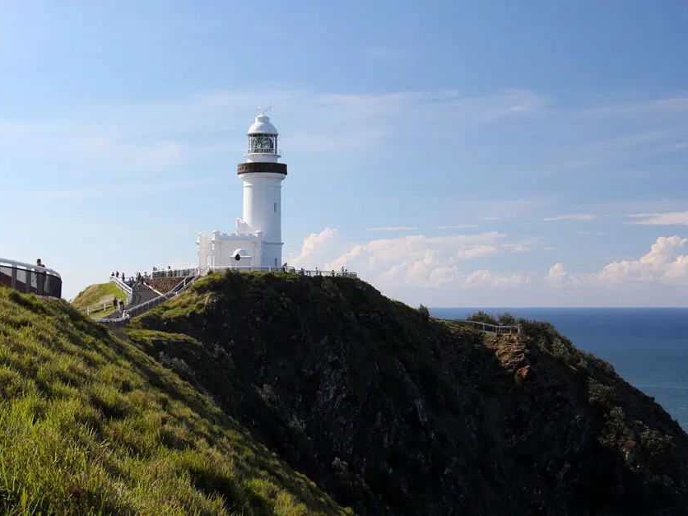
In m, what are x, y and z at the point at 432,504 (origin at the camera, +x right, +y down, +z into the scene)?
(4.09, 11.42, 30.86)

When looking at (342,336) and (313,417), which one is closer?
(313,417)

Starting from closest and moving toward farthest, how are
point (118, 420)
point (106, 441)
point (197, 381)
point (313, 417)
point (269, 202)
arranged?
point (106, 441)
point (118, 420)
point (197, 381)
point (313, 417)
point (269, 202)

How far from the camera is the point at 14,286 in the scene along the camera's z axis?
1747 centimetres

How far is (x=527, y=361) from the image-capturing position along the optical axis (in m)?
43.3

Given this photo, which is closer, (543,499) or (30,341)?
(30,341)

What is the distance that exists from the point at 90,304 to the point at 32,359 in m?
38.0

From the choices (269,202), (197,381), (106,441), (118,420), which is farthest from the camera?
(269,202)

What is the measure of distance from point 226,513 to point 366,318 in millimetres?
34977

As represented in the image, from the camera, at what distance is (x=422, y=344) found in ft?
139

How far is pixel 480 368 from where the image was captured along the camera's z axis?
44.1 meters

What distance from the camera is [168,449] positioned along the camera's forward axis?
7.73m

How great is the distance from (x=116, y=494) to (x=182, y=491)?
4.59 ft

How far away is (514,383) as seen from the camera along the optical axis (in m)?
42.2

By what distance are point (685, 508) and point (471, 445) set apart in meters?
12.1

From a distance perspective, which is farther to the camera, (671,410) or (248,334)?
(671,410)

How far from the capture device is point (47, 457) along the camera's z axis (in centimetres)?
490

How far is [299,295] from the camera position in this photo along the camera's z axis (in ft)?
133

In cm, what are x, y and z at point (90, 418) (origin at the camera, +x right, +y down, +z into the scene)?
(-285, 181, 732)

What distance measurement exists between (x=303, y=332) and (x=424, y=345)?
919 centimetres

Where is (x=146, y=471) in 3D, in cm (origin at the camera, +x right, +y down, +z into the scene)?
(-189, 204, 623)

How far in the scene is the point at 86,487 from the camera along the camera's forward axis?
455cm

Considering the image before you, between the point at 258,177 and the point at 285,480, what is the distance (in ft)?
153
